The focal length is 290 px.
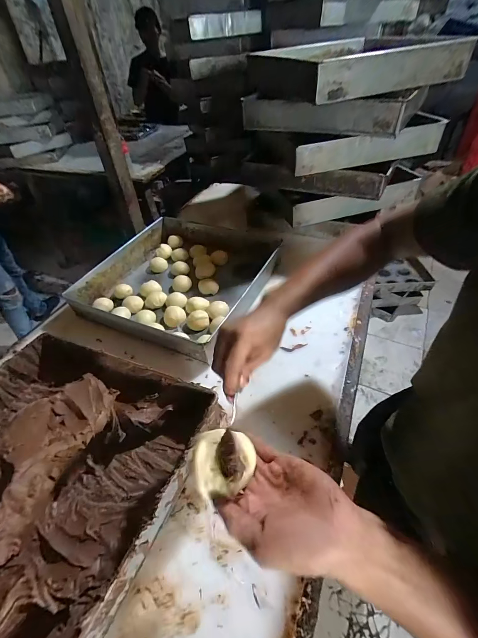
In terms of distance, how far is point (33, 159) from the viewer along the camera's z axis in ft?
5.75

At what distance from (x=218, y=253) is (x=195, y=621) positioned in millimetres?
736

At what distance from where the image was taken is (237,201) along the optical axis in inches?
42.77

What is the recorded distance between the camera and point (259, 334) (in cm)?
33.2

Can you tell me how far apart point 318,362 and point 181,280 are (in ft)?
1.35

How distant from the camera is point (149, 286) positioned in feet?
2.46

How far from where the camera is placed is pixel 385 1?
1076mm

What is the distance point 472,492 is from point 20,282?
2.29 meters

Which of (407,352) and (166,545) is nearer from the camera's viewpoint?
(166,545)

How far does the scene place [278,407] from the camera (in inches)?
20.03

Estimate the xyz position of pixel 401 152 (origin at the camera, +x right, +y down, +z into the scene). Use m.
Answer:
(0.412, -0.421, 0.739)

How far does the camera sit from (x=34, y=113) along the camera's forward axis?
169.2 cm

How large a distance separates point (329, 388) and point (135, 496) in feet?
1.18

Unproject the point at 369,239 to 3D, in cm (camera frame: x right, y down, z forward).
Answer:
(18.0, -10.9, 40.2)

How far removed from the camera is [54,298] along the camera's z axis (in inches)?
85.17

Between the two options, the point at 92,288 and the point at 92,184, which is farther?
the point at 92,184

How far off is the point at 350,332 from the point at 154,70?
2.45 meters

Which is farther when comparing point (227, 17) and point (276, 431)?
point (227, 17)

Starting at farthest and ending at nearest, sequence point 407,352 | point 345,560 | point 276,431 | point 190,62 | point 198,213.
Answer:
point 407,352 → point 190,62 → point 198,213 → point 276,431 → point 345,560

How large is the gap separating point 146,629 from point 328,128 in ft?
2.97

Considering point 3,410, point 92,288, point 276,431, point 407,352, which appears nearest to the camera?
point 276,431

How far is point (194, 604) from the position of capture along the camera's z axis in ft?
1.11

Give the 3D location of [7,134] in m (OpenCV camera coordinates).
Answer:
(-1.389, -1.107, 1.745)
